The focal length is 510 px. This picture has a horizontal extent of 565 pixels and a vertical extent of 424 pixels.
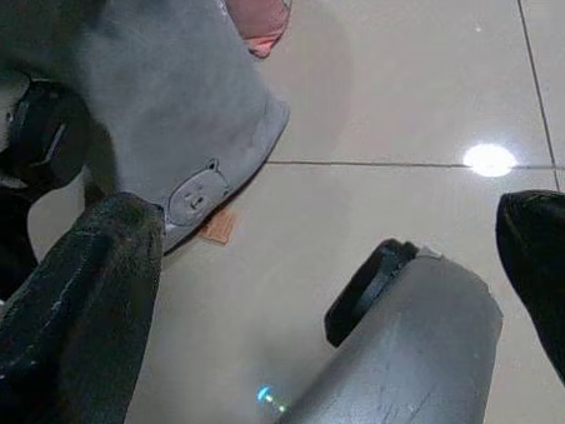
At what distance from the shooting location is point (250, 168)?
0.614m

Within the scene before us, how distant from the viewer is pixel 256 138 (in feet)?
1.976

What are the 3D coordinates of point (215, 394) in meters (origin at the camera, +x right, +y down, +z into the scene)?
(-0.070, 0.192, 0.550)

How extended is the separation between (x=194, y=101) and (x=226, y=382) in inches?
11.68

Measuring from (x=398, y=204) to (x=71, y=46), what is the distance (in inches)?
15.76

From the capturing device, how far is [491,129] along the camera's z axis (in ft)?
2.096

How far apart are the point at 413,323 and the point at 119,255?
0.130 meters

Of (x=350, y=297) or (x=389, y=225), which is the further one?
(x=389, y=225)

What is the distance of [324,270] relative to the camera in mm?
591

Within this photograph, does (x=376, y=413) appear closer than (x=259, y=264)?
Yes

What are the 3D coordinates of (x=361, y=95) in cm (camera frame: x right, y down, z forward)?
(10.7, -15.7, 67.1)

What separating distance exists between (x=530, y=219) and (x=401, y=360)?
8.6 cm

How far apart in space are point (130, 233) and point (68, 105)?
0.343 meters

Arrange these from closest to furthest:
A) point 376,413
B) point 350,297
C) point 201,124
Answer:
point 376,413 < point 350,297 < point 201,124

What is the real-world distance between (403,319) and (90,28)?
317 mm

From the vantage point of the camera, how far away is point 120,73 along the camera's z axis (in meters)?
0.404

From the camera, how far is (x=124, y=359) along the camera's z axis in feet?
0.267

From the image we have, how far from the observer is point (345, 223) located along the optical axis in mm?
611

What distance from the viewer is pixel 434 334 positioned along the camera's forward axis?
177mm

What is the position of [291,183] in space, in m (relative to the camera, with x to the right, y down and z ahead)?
(0.012, -0.037, 0.637)

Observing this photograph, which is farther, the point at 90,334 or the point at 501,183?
the point at 501,183

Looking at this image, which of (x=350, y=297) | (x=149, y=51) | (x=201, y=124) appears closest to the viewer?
(x=350, y=297)

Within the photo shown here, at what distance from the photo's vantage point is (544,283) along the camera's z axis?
0.287 ft
